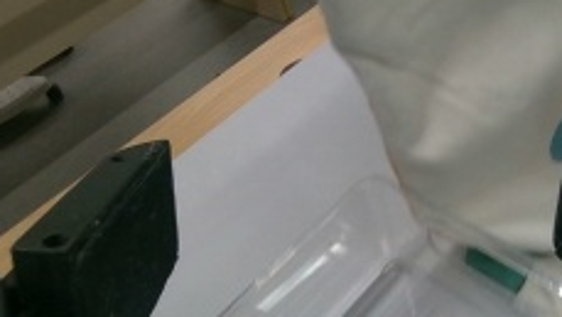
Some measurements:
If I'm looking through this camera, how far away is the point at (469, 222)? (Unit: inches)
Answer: 10.7 in.
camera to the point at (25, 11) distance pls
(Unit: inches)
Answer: 51.5 in.
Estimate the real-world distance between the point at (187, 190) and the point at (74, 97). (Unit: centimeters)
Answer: 156.5 cm.
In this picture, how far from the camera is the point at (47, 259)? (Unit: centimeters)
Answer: 6.6 cm.
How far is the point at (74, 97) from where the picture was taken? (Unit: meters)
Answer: 1.847 m.
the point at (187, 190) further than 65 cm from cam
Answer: No.
